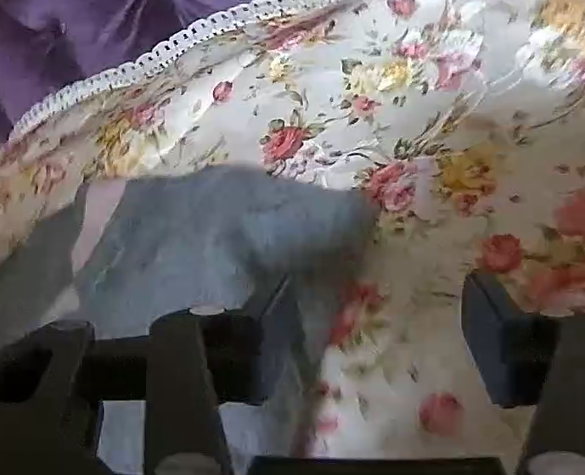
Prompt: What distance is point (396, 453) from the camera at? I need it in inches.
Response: 6.3in

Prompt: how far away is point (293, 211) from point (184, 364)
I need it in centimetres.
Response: 14.0cm

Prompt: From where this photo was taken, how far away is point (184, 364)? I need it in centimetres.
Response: 8.5cm

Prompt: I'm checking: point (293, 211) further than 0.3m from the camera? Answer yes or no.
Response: no

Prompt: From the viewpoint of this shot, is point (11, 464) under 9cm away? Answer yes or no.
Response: yes

